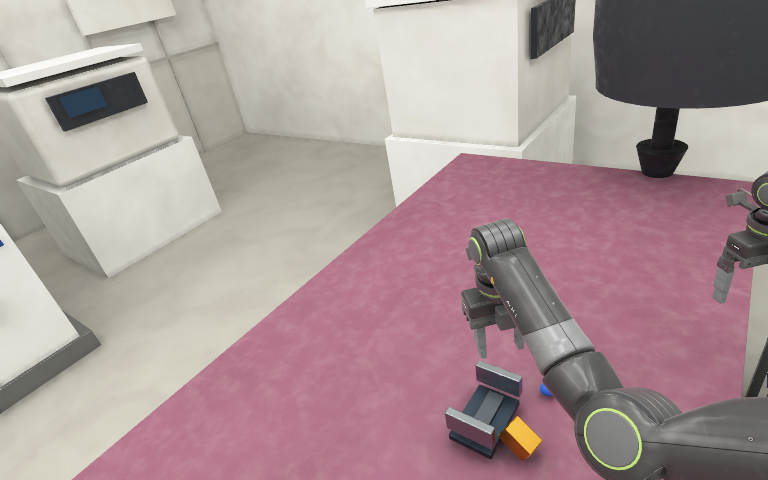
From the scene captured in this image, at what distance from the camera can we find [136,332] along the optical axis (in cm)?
276.2

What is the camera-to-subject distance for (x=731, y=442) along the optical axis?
15.44 inches

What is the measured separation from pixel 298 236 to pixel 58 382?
66.46 inches

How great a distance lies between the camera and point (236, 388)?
1.107 metres

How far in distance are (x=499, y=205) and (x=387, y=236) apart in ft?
1.395

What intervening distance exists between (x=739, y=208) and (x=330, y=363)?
1.315 meters

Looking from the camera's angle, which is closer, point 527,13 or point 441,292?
point 441,292

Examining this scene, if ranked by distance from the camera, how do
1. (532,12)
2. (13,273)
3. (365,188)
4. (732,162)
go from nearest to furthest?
(532,12) → (13,273) → (732,162) → (365,188)

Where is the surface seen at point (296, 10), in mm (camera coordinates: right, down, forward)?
(-871, -2286, 4519)

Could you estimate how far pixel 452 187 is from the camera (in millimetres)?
1826

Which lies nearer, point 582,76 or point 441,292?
point 441,292

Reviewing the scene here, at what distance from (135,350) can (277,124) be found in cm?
363.0

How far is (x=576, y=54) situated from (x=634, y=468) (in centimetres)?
341.4

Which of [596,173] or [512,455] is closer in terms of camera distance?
[512,455]

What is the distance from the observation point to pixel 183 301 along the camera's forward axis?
116.49 inches

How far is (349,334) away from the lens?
1.202m

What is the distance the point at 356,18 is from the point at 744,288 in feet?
12.814

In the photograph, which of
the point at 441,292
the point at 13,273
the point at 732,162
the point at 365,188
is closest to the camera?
the point at 441,292

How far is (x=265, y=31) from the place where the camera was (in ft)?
16.108

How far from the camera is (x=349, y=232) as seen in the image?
11.033 ft

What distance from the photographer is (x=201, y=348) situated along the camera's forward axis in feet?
8.337

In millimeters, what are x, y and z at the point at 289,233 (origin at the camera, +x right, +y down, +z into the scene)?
(-729, -50, 3500)

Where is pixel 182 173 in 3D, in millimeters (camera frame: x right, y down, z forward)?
(-1630, -538, 3670)
